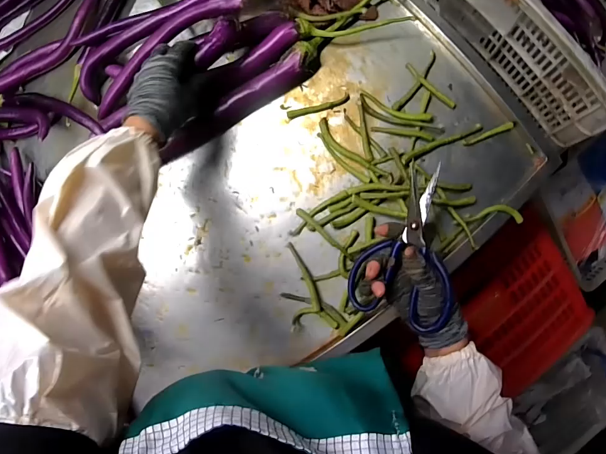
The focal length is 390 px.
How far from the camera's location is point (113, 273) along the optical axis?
28.7 cm

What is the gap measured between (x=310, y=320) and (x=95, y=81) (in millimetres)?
464

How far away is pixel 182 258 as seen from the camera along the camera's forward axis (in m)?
0.496

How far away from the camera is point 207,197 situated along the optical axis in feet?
1.617

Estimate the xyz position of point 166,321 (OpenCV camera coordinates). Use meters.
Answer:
(-0.184, 0.134, 0.496)

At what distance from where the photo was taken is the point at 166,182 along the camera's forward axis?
0.500 m

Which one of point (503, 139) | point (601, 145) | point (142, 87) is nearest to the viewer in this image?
point (142, 87)

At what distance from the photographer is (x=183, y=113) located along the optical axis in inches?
15.14

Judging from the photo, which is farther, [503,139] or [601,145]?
[601,145]

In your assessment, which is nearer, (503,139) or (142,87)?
(142,87)

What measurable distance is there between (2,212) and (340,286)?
1.675ft

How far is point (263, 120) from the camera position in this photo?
0.481m

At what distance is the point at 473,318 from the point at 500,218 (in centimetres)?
33.1

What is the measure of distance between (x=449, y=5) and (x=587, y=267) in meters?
0.890

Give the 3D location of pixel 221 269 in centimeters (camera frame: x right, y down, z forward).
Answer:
(-10.3, 5.6, 48.9)

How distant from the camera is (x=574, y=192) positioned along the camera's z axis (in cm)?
92.6

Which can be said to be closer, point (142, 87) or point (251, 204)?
point (142, 87)

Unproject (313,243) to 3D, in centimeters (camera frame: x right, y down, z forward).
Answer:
(1.3, 2.0, 47.4)

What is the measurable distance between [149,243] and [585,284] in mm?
1129

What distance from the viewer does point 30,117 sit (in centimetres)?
48.3

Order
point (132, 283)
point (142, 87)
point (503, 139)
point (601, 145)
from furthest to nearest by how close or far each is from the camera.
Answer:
point (601, 145) > point (503, 139) > point (142, 87) > point (132, 283)

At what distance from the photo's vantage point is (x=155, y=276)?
49.6cm

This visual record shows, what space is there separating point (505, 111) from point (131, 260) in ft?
1.545
